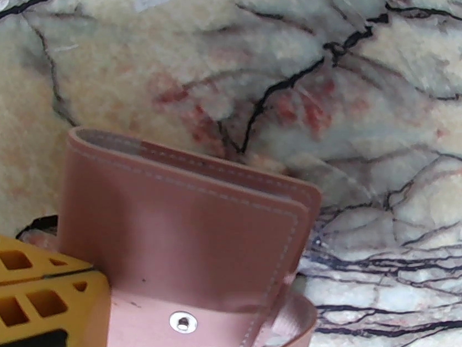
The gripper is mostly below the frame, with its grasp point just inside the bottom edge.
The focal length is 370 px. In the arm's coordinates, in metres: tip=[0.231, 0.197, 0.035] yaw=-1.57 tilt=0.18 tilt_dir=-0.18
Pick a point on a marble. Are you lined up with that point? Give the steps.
Marble: at (426, 55)
Going straight down, the gripper lands at: (249, 296)
Error right in the image ≈ 0.060 m
Error up in the image ≈ 0.071 m
Image right, in the arm's axes = (cos(yaw), sin(yaw)) = (cos(-1.57), sin(-1.57)) = (0.001, -1.000)
Image up, in the arm's axes = (-sin(yaw), cos(yaw)) = (1.000, 0.001)
Move = error right × image right + error up × image up = 0.060 × (0.001, -1.000) + 0.071 × (1.000, 0.001) = (0.071, -0.060) m
Goal = tip + move = (0.231, 0.197) + (0.071, -0.060) = (0.302, 0.137) m
Length of the move = √(0.071² + (-0.060)²) = 0.093 m
Lined up (within 0.02 m)? 0.093 ≥ 0.02, so no
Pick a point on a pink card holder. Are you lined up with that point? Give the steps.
Pink card holder: at (196, 242)
Going straight down, the gripper lands at: (249, 296)
Error right in the image ≈ -0.015 m
Error up in the image ≈ 0.019 m
Image right, in the arm's axes = (cos(yaw), sin(yaw)) = (cos(-1.57), sin(-1.57)) = (0.001, -1.000)
Image up, in the arm's axes = (-sin(yaw), cos(yaw)) = (1.000, 0.001)
Move = error right × image right + error up × image up = -0.015 × (0.001, -1.000) + 0.019 × (1.000, 0.001) = (0.019, 0.015) m
Goal = tip + move = (0.231, 0.197) + (0.019, 0.015) = (0.250, 0.212) m
Length of the move = √(0.019² + 0.015²) = 0.024 m
Lined up (within 0.02 m)? 0.024 ≥ 0.02, so no
